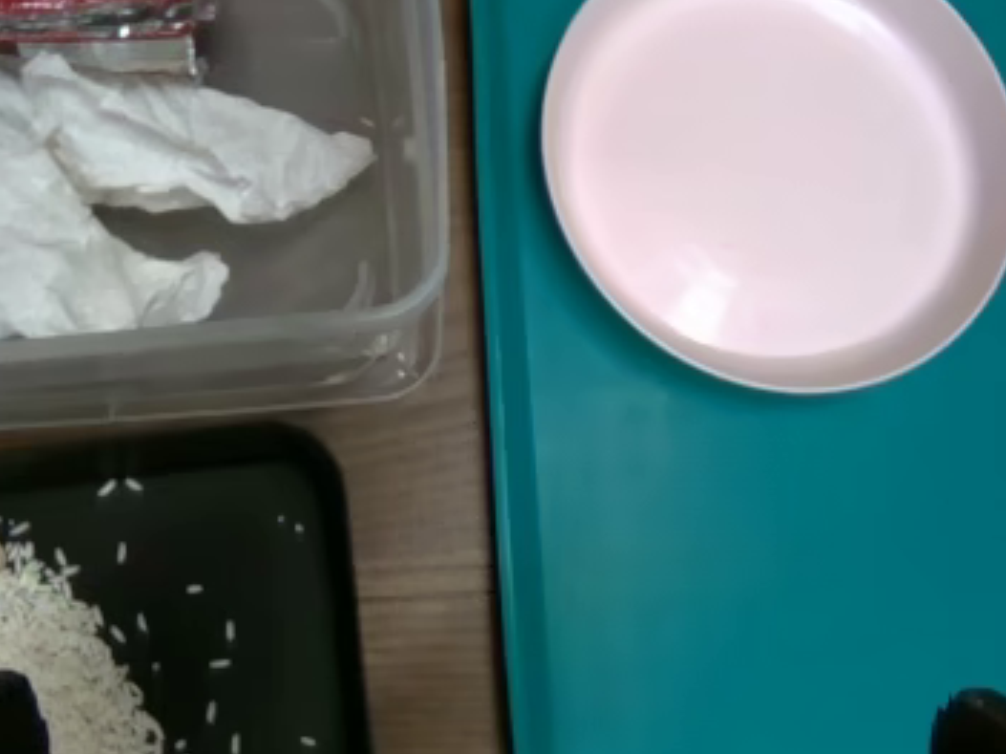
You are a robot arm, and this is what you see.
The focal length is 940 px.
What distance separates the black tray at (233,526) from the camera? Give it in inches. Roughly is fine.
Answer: approx. 13 in
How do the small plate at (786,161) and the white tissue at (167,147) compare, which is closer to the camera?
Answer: the white tissue
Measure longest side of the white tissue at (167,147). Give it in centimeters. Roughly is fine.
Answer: approx. 10 cm
